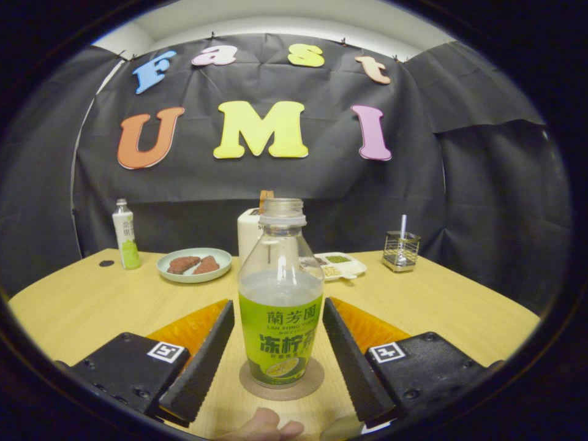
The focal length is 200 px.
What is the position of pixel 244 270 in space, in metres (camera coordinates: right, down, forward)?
(-0.033, 0.039, 0.128)

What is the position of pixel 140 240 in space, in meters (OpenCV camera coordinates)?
(-0.570, 0.083, 0.569)

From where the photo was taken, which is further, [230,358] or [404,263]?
[404,263]

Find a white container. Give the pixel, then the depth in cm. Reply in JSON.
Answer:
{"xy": [248, 236], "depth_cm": 33.0}

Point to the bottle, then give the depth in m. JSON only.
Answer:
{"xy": [280, 294], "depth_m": 0.113}

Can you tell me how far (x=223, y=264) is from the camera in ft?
1.52

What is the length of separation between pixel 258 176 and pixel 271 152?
0.11 meters

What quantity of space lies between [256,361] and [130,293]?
33.5 cm

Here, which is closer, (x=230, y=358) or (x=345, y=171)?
(x=230, y=358)

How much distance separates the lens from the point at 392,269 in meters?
0.44

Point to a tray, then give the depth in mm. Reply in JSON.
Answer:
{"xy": [340, 265], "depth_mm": 463}

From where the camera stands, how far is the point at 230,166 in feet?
2.02

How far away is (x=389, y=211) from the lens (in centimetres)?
72.9

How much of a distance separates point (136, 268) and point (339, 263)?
54.2 cm

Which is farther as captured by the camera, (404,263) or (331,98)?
(331,98)

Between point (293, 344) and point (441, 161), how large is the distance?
1.12 meters

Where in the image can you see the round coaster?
(307, 383)

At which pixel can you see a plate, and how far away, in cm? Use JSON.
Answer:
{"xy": [193, 265], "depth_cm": 45.2}

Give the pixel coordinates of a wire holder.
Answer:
(400, 250)

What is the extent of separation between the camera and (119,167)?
20.35 inches

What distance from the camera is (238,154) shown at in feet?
2.03

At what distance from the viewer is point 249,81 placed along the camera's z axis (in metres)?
0.59

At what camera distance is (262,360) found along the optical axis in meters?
0.12
